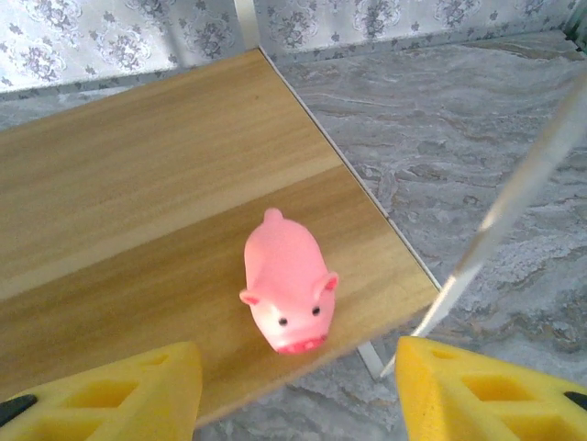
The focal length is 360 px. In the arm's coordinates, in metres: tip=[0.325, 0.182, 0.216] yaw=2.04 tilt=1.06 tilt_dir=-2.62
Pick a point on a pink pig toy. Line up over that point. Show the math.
Pink pig toy: pixel (284, 287)
Where the gripper would land: (326, 431)
Offset right in the picture ≈ -0.005 m
Offset up in the picture ≈ 0.026 m
Picture right, in the arm's axes = (cos(yaw), sin(yaw)) = (cos(2.04), sin(2.04)) = (-0.452, 0.892)
Picture up, in the arm's axes = (-sin(yaw), cos(yaw)) = (-0.892, -0.452)
Move = offset right × picture right + offset up × picture up = -0.005 × (-0.452, 0.892) + 0.026 × (-0.892, -0.452) = (-0.021, -0.016) m
Goal = tip + move = (0.325, 0.182) + (-0.021, -0.016) = (0.304, 0.166) m
Distance to move = √((-0.021)² + (-0.016)²) = 0.026 m
Lined up to begin with (within 0.02 m)? 0.026 ≥ 0.02, so no
